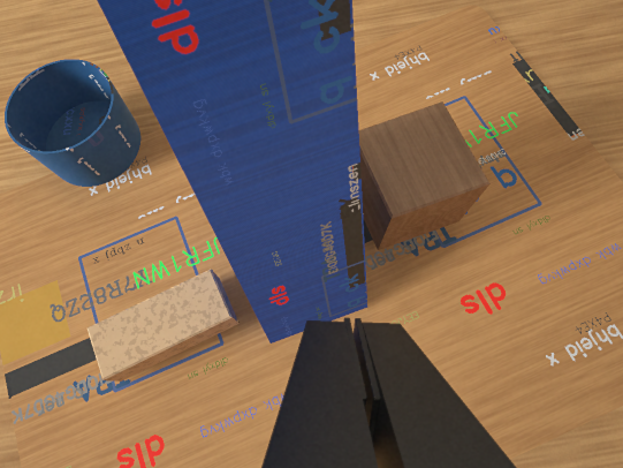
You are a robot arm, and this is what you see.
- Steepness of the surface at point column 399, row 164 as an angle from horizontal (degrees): 0
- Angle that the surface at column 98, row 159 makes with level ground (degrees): 88
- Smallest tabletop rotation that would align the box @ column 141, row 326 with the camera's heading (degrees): 65
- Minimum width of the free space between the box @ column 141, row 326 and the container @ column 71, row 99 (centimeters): 7.8
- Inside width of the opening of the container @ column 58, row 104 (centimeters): 5.3
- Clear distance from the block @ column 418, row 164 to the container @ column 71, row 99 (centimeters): 11.6
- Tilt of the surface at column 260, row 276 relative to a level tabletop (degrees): 72
